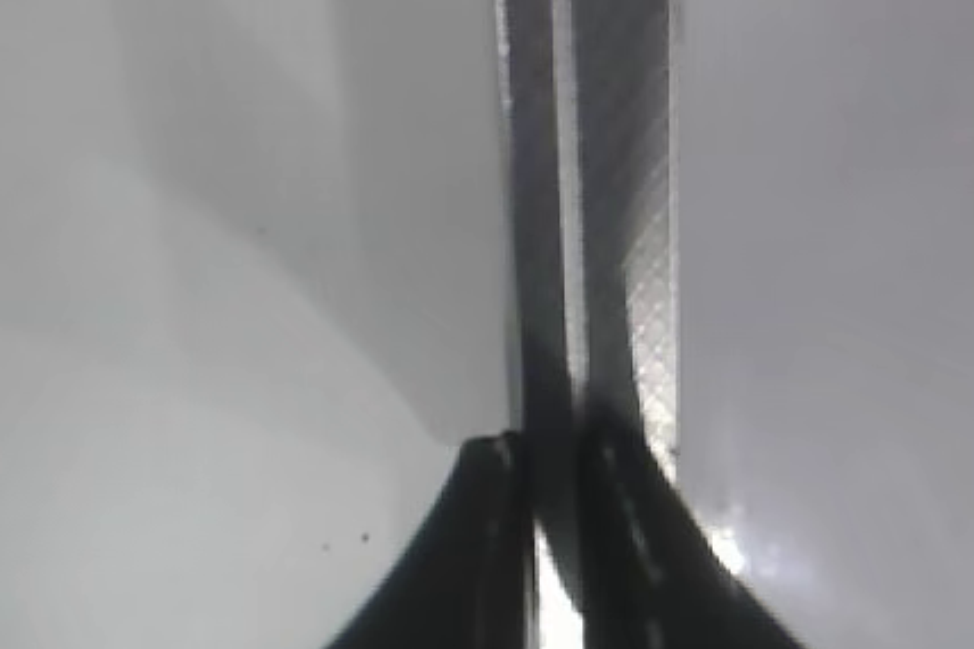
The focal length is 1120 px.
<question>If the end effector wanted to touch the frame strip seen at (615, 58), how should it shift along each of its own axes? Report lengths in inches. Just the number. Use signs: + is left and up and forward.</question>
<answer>-0.2, 2.1, 0.2</answer>
